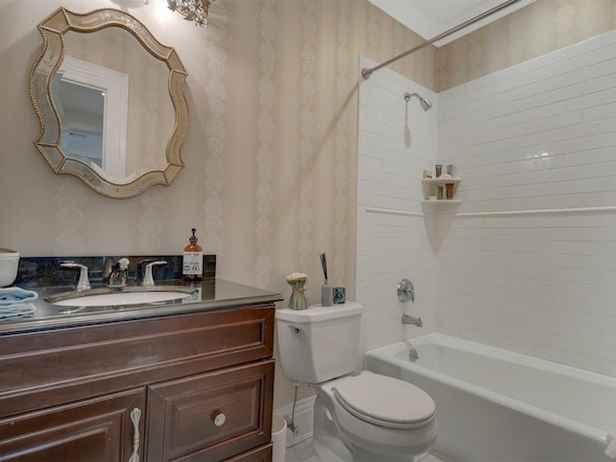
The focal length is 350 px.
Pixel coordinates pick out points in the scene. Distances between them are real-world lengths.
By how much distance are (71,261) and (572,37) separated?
9.68 ft

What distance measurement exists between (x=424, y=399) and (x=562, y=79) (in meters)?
2.10

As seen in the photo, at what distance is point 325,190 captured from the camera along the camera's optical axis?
6.93ft

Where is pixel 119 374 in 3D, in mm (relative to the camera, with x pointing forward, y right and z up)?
(888, -483, -368)

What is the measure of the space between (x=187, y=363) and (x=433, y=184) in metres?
2.33

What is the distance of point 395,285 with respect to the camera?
2.48 metres

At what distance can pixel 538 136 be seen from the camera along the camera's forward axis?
2.24 metres

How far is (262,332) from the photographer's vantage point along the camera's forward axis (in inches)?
46.4

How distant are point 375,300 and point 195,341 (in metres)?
1.55

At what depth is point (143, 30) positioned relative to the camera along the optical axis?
4.81ft

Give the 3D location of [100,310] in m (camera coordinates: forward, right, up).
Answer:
(0.89, -0.53, -0.20)

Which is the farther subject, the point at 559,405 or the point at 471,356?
the point at 471,356

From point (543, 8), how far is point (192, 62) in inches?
90.2

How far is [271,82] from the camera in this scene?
188cm

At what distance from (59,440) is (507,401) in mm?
1715

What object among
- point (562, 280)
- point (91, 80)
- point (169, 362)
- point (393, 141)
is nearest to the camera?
point (169, 362)

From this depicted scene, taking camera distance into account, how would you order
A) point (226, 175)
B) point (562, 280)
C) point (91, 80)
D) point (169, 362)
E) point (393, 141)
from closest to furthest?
point (169, 362), point (91, 80), point (226, 175), point (562, 280), point (393, 141)

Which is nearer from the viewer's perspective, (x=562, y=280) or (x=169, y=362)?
(x=169, y=362)

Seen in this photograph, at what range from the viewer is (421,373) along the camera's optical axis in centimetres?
193

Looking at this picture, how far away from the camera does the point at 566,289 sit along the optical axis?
2.10 meters

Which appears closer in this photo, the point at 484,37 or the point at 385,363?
the point at 385,363

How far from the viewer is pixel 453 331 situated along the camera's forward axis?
2.64 metres

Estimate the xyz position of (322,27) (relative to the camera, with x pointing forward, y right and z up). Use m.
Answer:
(2.11, 0.09, 1.24)
